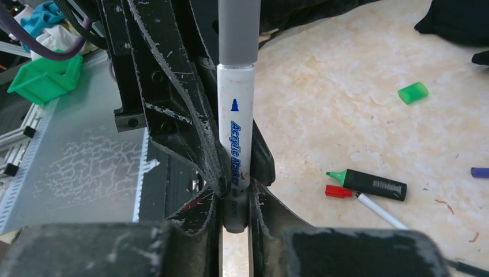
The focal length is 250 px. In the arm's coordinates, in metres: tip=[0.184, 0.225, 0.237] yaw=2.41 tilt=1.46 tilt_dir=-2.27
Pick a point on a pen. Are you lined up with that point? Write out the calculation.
Pen: at (238, 20)
Going straight down, the gripper lands at: (238, 174)
Gap right in the image: about 0.031 m
Gap up in the image: about 0.006 m
Image right, in the arm's axes = (cos(yaw), sin(yaw)) = (cos(2.41), sin(2.41)) = (-0.744, 0.668)
Image up, in the arm's axes = (-sin(yaw), cos(yaw)) = (-0.668, -0.744)
Move = gap right * image right + gap up * image up = 0.031 * (-0.744, 0.668) + 0.006 * (-0.668, -0.744) = (-0.027, 0.016) m
New position = tip + move = (0.184, 0.225) + (-0.027, 0.016) = (0.157, 0.241) m
Distance to move = sqrt((-0.027)^2 + 0.016^2) = 0.031 m
Lined up (within 0.02 m)? 0.031 >= 0.02, so no
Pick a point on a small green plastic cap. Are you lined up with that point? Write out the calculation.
Small green plastic cap: at (413, 92)
Going straight down, the gripper lands at: (238, 174)
Gap right in the image: about 0.206 m
Gap up in the image: about 0.199 m
Image right, in the arm's axes = (cos(yaw), sin(yaw)) = (cos(2.41), sin(2.41)) = (-0.744, 0.668)
Image up, in the arm's axes = (-sin(yaw), cos(yaw)) = (-0.668, -0.744)
Move = gap right * image right + gap up * image up = 0.206 * (-0.744, 0.668) + 0.199 * (-0.668, -0.744) = (-0.286, -0.010) m
New position = tip + move = (0.184, 0.225) + (-0.286, -0.010) = (-0.102, 0.215) m
Distance to move = sqrt((-0.286)^2 + (-0.010)^2) = 0.286 m
Lined up (within 0.02 m)? 0.286 >= 0.02, so no
